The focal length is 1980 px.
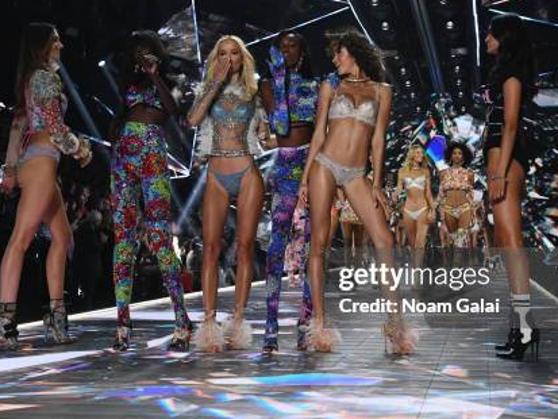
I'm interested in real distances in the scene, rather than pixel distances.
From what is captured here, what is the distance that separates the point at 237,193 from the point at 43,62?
45.7 inches

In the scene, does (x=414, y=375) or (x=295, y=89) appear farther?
(x=295, y=89)

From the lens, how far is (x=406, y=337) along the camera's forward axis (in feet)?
28.1

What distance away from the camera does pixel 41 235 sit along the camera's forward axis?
11.5 meters

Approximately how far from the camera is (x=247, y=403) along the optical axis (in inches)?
218

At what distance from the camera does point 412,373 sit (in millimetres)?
7067

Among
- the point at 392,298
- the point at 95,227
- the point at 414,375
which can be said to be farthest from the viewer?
the point at 95,227

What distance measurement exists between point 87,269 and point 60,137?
5.81 meters

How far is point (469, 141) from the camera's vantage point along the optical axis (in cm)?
3402

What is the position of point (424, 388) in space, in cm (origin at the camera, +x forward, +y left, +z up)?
(622, -46, -56)

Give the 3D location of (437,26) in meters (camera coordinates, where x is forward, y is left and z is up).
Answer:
(25.99, -2.08, 2.41)

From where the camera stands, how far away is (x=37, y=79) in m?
9.43

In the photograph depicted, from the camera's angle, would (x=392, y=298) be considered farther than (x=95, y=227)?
No

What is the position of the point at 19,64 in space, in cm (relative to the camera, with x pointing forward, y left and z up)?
(977, 129, 72)

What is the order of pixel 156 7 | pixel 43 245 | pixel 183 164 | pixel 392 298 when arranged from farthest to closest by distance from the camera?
1. pixel 183 164
2. pixel 156 7
3. pixel 43 245
4. pixel 392 298

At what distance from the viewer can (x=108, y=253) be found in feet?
56.2

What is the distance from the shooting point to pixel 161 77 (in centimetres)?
909

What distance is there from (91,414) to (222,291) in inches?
667

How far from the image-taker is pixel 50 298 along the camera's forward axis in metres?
9.64

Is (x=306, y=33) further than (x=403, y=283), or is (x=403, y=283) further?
(x=306, y=33)

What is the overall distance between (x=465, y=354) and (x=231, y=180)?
1523 millimetres

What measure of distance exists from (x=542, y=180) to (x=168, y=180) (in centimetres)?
2576

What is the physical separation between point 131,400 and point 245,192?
3.64 m
